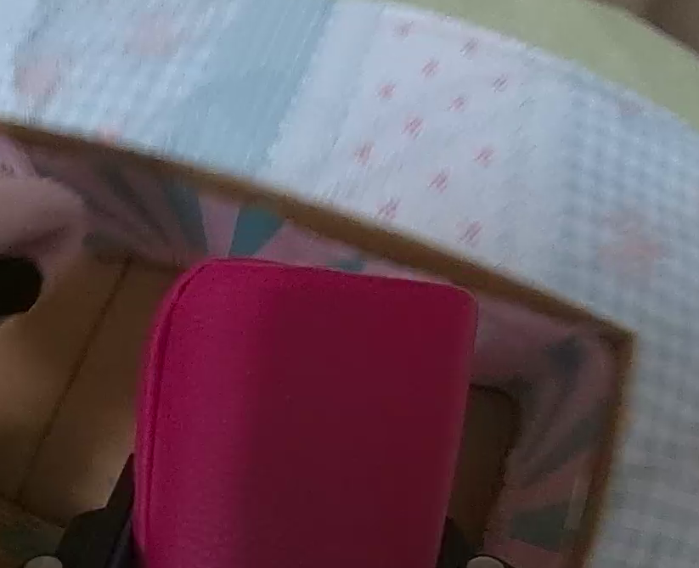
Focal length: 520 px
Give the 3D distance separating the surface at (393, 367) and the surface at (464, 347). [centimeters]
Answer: 1.2
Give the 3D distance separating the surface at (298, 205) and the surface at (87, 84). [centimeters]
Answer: 24.8
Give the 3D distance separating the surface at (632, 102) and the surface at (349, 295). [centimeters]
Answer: 38.1
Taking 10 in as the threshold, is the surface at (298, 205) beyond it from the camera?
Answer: No.
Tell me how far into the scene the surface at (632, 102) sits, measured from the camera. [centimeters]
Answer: 34.9
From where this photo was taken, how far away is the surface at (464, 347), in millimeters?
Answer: 81
